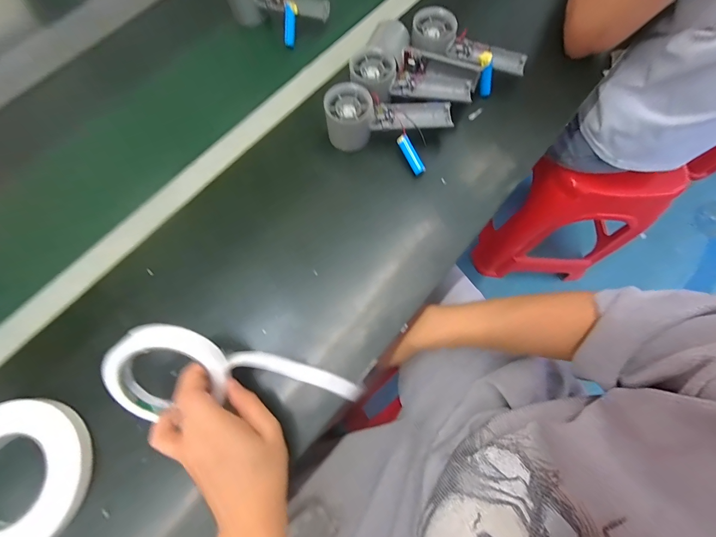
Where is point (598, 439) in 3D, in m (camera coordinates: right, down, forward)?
(0.192, 0.137, 0.250)

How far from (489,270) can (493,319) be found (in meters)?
0.747

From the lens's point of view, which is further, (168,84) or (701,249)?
(701,249)

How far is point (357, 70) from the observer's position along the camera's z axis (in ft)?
1.296

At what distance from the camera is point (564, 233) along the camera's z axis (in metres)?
1.057

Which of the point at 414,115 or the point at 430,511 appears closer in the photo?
the point at 430,511

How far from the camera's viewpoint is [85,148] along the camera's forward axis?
45.6 centimetres

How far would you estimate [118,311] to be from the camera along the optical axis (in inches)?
13.66

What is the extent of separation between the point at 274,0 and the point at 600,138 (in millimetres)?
609

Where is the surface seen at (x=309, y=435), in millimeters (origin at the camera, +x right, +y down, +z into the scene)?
(-53, 182, 341)

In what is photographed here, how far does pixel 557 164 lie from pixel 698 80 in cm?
25.8

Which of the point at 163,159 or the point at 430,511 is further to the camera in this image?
the point at 163,159

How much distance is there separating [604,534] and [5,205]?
71.3 cm

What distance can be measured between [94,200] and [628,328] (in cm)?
67.9

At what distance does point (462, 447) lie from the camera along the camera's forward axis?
0.339 m

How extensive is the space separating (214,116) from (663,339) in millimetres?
654

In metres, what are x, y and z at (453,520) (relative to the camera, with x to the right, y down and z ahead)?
(0.094, 0.249, 0.309)

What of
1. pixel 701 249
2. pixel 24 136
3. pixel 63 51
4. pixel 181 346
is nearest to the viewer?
pixel 181 346

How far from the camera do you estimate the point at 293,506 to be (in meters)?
0.452

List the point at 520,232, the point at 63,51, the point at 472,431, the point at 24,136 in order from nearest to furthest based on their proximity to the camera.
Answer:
1. the point at 472,431
2. the point at 24,136
3. the point at 63,51
4. the point at 520,232

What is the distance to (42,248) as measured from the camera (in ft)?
1.467

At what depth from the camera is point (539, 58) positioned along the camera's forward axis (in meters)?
0.446

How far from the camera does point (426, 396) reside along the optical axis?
1.608 ft
